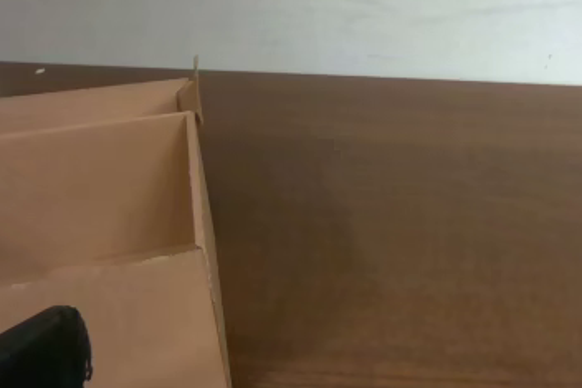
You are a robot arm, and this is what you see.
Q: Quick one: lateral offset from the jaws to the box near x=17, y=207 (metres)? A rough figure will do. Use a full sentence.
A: The sideways correction needed to align the end effector with the box near x=17, y=207 is 0.21 m to the left.
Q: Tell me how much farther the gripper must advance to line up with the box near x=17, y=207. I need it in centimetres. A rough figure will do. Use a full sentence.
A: Ignoring sideways offset, the box near x=17, y=207 is ahead of the fingertips along the approach axis by 20 cm.
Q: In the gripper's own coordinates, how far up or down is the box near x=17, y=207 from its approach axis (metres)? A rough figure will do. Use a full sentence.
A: The up/down offset of the box near x=17, y=207 from the tool axis, in the gripper's frame, is 0.11 m down.
